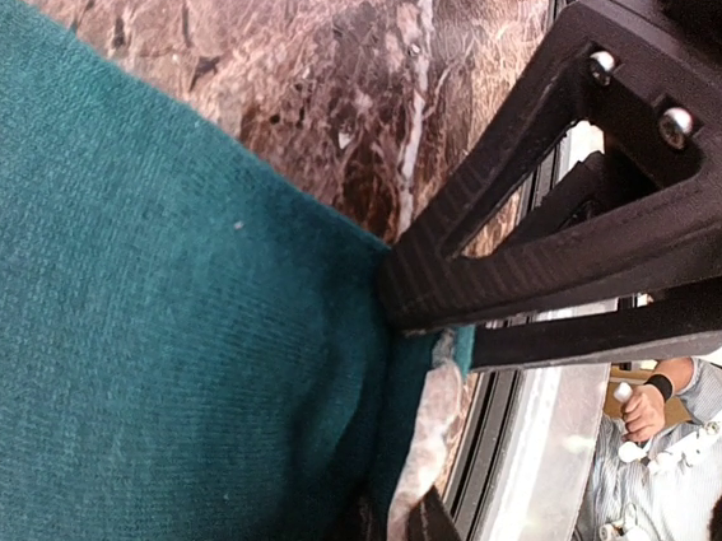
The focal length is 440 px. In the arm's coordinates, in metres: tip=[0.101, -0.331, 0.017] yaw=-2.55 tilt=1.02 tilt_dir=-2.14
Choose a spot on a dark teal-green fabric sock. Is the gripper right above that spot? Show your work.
Dark teal-green fabric sock: at (201, 379)
Spot straight below the gripper: (373, 488)
Offset right in the image ≈ -0.041 m
Offset up in the image ≈ 0.039 m
Image right, in the arm's axes = (cos(yaw), sin(yaw)) = (cos(-2.55), sin(-2.55)) = (-0.830, -0.558)
Image up, in the arm's axes = (-sin(yaw), cos(yaw)) = (0.558, -0.830)
Move = offset right * image right + offset up * image up = -0.041 * (-0.830, -0.558) + 0.039 * (0.558, -0.830) = (0.056, -0.009) m
Target = tip + move = (0.101, -0.331) + (0.056, -0.009) = (0.157, -0.340) m
Distance to move = sqrt(0.056^2 + (-0.009)^2) = 0.057 m
Lined up (within 0.02 m)? 0.057 >= 0.02, so no
